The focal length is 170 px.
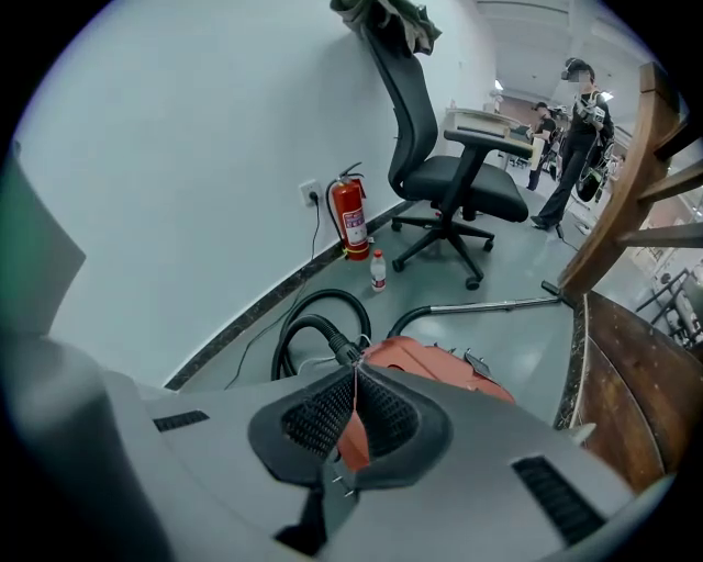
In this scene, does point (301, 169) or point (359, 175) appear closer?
point (301, 169)

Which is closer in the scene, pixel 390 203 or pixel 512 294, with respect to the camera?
pixel 512 294

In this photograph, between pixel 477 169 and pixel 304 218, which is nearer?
pixel 477 169

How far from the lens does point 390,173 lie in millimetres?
669

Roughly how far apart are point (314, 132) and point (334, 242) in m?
0.563

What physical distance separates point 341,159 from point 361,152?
0.464 ft

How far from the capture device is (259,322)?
79.2cm

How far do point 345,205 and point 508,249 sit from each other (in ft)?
3.629

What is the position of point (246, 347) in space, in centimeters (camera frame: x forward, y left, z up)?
(70.7, 55.2, -32.3)

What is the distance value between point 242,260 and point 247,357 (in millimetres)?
457

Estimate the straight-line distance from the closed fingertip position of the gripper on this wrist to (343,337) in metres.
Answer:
0.314

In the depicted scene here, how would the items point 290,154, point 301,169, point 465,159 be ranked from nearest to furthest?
point 465,159
point 290,154
point 301,169

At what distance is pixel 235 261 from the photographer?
61.3cm

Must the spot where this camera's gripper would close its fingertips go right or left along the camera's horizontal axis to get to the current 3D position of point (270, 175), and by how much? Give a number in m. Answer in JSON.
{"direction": "left", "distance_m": 0.329}

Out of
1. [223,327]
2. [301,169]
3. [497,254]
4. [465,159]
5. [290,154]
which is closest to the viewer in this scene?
[465,159]

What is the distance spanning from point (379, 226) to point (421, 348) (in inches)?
41.35

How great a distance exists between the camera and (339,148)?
25.62 inches

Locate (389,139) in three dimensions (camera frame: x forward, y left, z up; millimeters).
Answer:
(790, -188, 841)

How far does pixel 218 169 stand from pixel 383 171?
2.835 feet

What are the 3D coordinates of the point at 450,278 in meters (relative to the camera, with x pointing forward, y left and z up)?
(0.820, -0.499, 0.024)

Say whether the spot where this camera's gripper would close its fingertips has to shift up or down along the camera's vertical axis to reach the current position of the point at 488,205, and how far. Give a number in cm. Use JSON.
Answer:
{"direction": "up", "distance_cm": 32.0}

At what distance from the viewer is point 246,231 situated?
58.6 centimetres

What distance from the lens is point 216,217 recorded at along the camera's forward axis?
48.1cm

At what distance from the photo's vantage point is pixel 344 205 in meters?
0.727

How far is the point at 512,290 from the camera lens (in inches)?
27.99

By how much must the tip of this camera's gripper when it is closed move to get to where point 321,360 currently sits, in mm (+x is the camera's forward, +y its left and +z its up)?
(539, 143, -272)

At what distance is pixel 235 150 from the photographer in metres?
0.404
